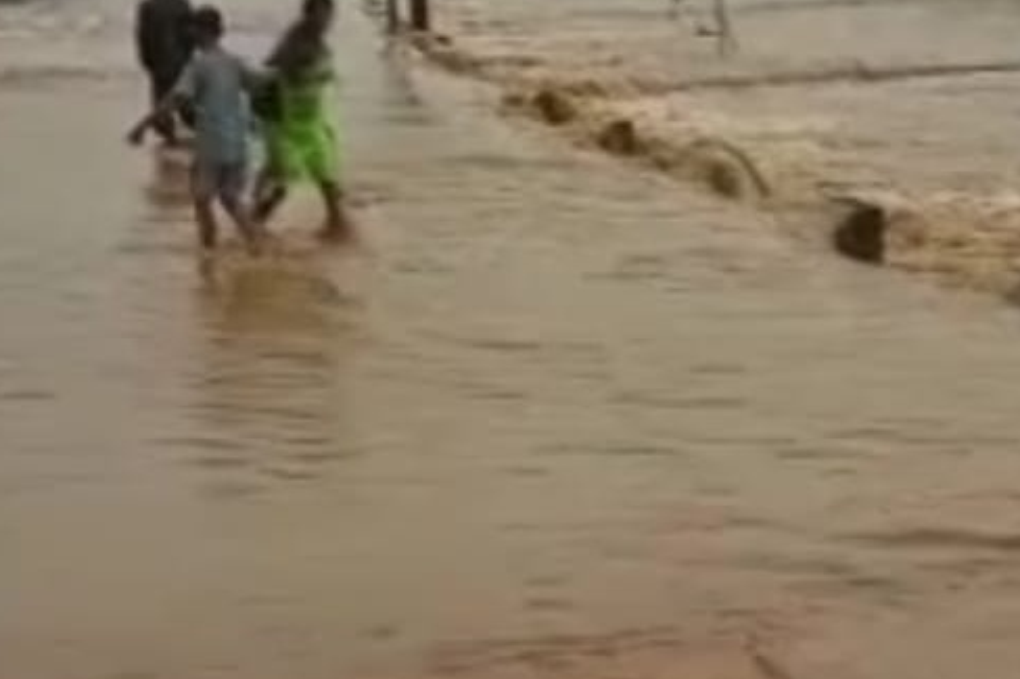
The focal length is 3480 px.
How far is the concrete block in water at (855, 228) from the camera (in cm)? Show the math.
Opposite edges: (859, 200), (859, 262)
Physical size: about 29.9 cm
Size in pixels = 262 - 200 = 62 px
Distance from the camera = focal length * physical size / size in pixels = 3480 * 29.9 / 62 = 1678.3 cm
